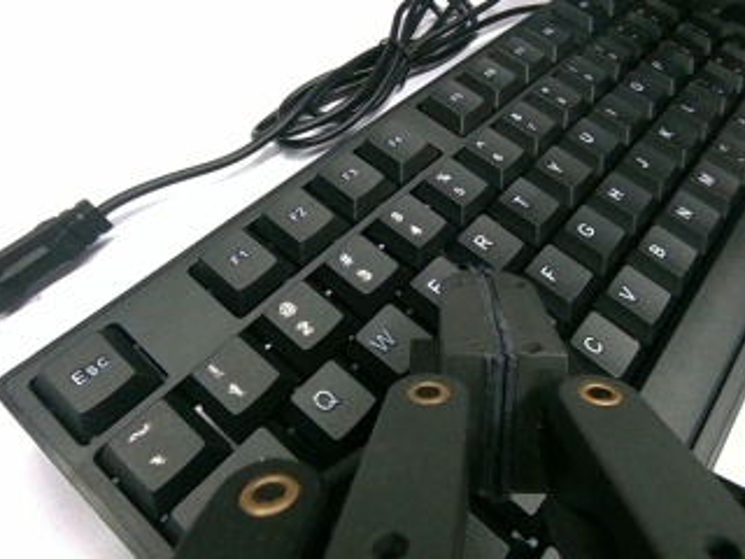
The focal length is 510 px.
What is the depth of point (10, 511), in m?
0.106
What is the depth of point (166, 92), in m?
0.181
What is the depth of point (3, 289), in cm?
12.4
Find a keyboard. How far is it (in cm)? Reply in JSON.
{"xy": [613, 159], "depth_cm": 16.2}
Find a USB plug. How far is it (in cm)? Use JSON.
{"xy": [8, 276], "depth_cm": 12.4}
